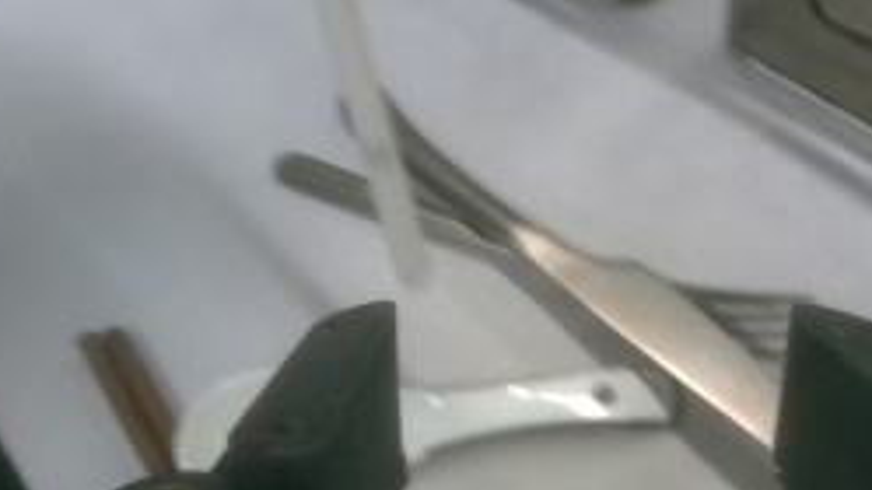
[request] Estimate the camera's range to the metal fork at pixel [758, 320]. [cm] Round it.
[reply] The depth is 22 cm.
